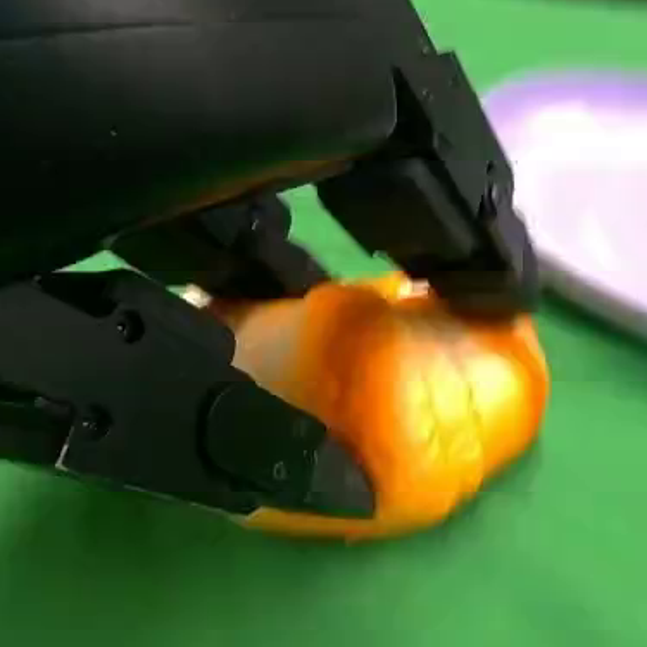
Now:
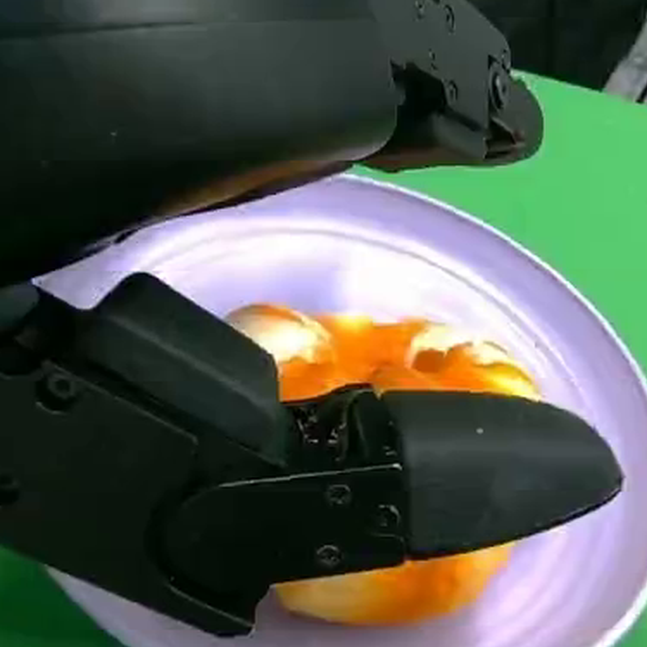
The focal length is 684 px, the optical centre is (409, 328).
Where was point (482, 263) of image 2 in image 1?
out of view
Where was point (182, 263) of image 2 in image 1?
[558, 125]
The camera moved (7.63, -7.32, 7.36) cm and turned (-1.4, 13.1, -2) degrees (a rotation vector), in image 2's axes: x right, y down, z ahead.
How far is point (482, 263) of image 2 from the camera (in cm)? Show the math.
In image 1: out of view, so can't triangulate
Estimated depth ~ 26.9 cm
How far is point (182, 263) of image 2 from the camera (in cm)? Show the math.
In image 1: (558, 125)
Lens distortion: small
Without the rotation = (558, 125) rotated by (1.4, -13.1, 2) degrees = (407, 114)
Parallax in x = 407 - 182 = 225 px
Pixels from centre = 407 - 409 = -2 px
Depth = (focal length * move right - pixels from centre * move ahead) / parallax = (684 * 7.63 - (-2) * 7.36) / 225 = (5218.92 - (-14.72)) / 225 = 5233.64 / 225 = 23.3 cm
